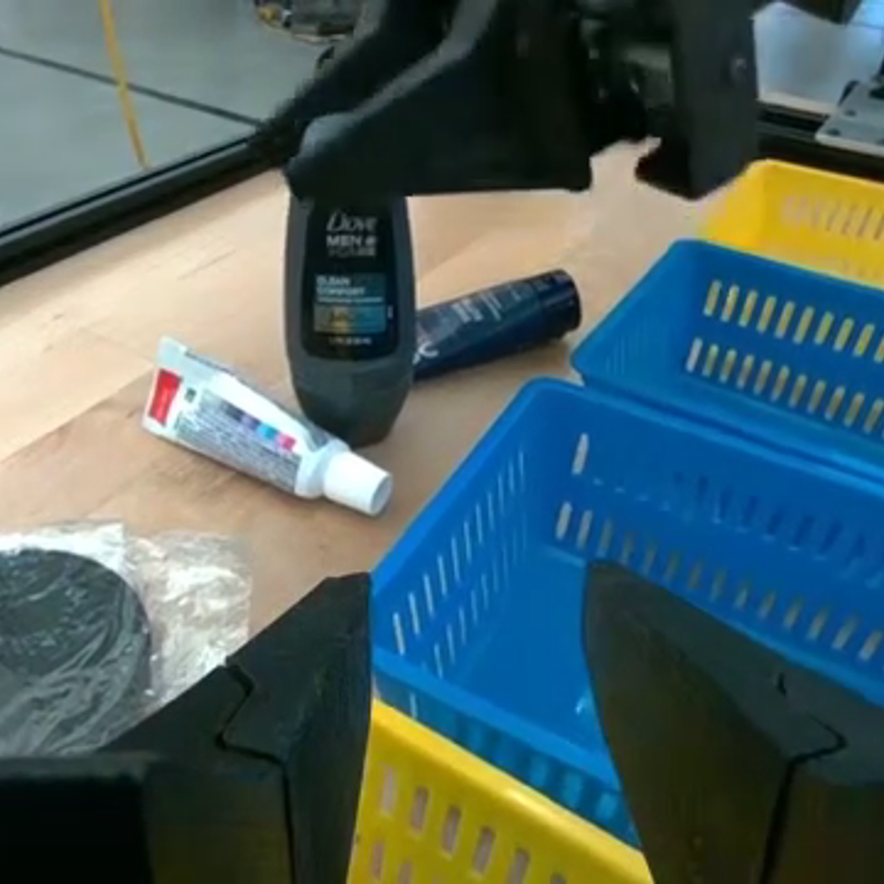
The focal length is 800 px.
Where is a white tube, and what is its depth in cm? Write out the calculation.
Location: (263, 440)
Endpoints: (247, 475), (282, 407)
Size in pixels = sqrt((282 - 247)^2 + (475 - 407)^2) = 76 px
Physical size: about 2.7 cm
Distance = focal length * physical size / size in pixels = 800 * 2.7 / 76 = 28.4 cm
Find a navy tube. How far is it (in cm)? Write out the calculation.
Location: (494, 313)
Endpoints: (483, 291), (503, 354)
Size in pixels = sqrt((503 - 483)^2 + (354 - 291)^2) = 66 px
Physical size: about 2.8 cm
Distance = focal length * physical size / size in pixels = 800 * 2.8 / 66 = 33.9 cm
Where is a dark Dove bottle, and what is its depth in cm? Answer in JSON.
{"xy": [342, 310], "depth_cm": 26.1}
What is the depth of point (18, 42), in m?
4.11
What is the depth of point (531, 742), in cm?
14.9
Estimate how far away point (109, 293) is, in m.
0.39
